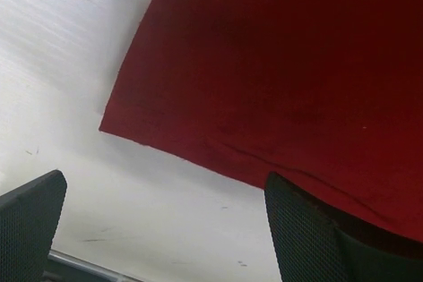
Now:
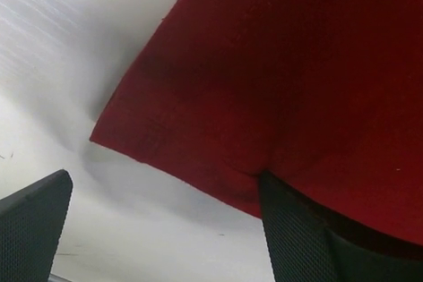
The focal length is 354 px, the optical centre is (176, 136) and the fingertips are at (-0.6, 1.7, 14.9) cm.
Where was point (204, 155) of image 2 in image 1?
[196, 132]
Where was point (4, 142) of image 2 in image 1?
[30, 139]
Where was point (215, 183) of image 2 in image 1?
[212, 157]
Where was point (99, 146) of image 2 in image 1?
[108, 133]
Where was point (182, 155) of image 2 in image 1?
[177, 134]
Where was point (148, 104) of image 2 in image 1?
[141, 92]
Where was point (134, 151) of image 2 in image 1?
[137, 135]
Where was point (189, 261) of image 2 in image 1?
[203, 237]
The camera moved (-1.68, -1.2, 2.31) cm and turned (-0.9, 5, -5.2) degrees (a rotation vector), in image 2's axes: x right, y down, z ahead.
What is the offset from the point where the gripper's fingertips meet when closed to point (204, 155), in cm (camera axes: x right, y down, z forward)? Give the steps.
In image 1: (196, 132)
Lens distortion: small
With the camera's turn undone = (196, 132) rotated by (0.9, -5, 5.2) degrees = (166, 127)
Shift in x = 166 - 204 = -38 px
Pixels from centre = 166 - 176 = -10 px
Depth = (focal length * move right - pixels from centre * move ahead) / shift = (354 * (-1.68) - (-10) * 2.31) / (-38) = (-594.72 - (-23.1)) / (-38) = -571.62 / (-38) = 15.0 cm
Right of the camera = (x - centre x) * depth / focal length = (204 - 176) * 15.0 / 354 = 1.2 cm
Down from the camera = (y - centre y) * depth / focal length = (155 - 136) * 15.0 / 354 = 0.8 cm
Offset = (right, down, depth) - fingertips = (1.2, 0.8, 15.0) - (-0.6, 1.7, 14.9) = (1.8, -0.9, 0.1) cm
Would the fingertips close on that exact spot? maybe
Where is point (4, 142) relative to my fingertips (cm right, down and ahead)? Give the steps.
In image 1: (30, 139)
Lens distortion: small
With the camera's turn undone = (30, 139) rotated by (0.9, -5, 5.2) degrees = (-7, 118)
Shift in y = 118 - 142 = -24 px
Pixels from centre = 118 - 136 = -18 px
Depth = (focal length * move down - pixels from centre * move ahead) / shift = (354 * (-1.2) - (-18) * 2.31) / (-24) = (-424.8 - (-41.58)) / (-24) = -383.22 / (-24) = 16.0 cm
Right of the camera = (x - centre x) * depth / focal length = (4 - 176) * 16.0 / 354 = -7.8 cm
Down from the camera = (y - centre y) * depth / focal length = (142 - 136) * 16.0 / 354 = 0.3 cm
Offset = (right, down, depth) - fingertips = (-7.8, 0.3, 16.0) - (-0.6, 1.7, 14.9) = (-7.2, -1.4, 1.1) cm
Would the fingertips close on that exact spot? no
